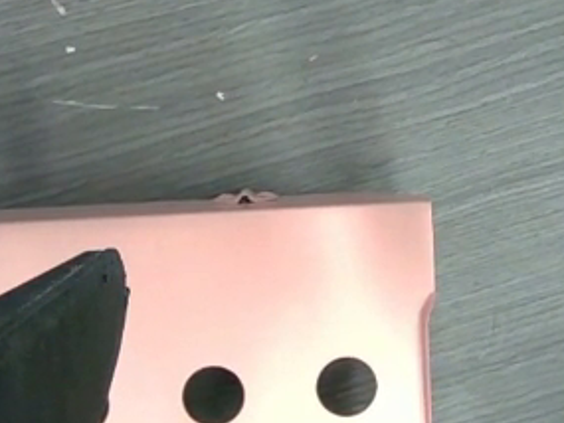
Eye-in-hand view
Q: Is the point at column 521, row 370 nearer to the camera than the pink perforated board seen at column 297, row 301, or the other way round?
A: pink perforated board seen at column 297, row 301
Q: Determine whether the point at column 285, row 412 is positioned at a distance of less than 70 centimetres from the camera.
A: Yes
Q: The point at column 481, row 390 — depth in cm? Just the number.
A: 32.4
